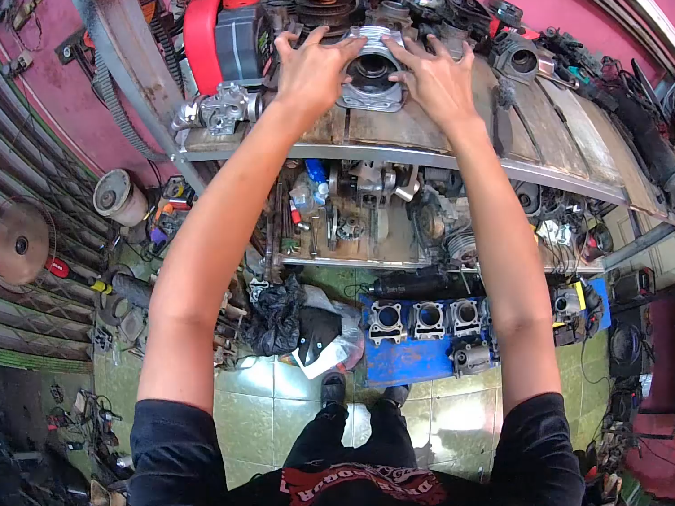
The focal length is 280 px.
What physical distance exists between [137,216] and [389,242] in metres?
1.514

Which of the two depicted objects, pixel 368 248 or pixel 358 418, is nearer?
pixel 368 248

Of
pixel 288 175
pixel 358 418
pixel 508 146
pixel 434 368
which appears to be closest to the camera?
pixel 508 146

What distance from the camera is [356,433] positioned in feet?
3.811

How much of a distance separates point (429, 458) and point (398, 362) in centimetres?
79.4

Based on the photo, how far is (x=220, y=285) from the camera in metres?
0.259

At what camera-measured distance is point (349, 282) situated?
140.6cm

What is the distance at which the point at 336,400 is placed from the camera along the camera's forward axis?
113.6 centimetres

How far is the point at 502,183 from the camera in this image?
0.883 feet

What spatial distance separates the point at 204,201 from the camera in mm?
242

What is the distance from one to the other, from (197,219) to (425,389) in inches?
52.95

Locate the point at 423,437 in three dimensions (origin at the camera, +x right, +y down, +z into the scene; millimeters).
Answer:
(431, 939, 1128)

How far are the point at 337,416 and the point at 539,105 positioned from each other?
46.74 inches

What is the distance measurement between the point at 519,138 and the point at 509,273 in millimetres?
303

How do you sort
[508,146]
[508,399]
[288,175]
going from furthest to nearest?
[288,175] → [508,146] → [508,399]

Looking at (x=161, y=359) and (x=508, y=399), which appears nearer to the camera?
(x=161, y=359)

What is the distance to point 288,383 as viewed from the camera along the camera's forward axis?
1262 millimetres

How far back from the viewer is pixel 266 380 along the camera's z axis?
124.9 cm

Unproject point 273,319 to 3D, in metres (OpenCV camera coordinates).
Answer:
(-0.269, 0.278, 1.117)

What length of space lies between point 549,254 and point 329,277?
3.550 ft

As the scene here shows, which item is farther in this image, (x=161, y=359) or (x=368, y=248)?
(x=368, y=248)

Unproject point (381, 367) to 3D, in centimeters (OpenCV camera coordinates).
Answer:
(14.0, 36.5, 82.3)

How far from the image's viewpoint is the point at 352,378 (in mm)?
1271
